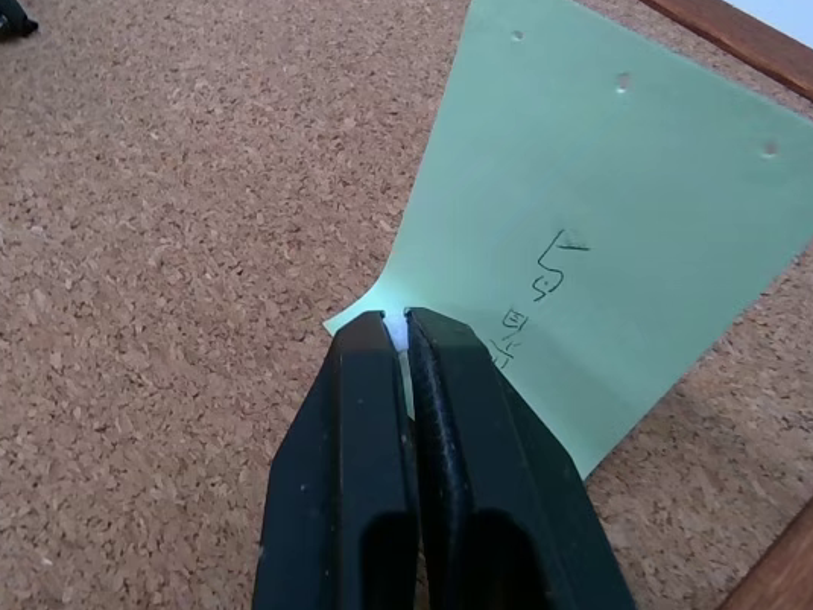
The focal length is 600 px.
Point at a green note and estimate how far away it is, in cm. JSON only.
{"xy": [611, 198], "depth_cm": 8.0}
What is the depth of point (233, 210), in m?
0.131
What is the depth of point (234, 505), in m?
0.096
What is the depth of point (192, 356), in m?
0.111
